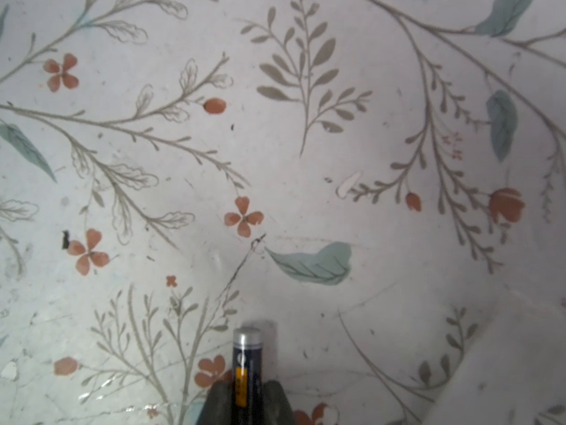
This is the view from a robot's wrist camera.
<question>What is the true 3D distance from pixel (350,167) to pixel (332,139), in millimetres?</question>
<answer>11</answer>
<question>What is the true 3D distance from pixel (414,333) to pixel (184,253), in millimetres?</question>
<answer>80</answer>
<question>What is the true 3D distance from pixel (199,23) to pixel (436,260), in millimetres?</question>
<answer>114</answer>
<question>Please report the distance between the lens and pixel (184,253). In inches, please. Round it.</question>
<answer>4</answer>
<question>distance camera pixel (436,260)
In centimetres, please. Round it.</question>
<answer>11</answer>
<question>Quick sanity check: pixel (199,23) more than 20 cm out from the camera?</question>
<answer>no</answer>
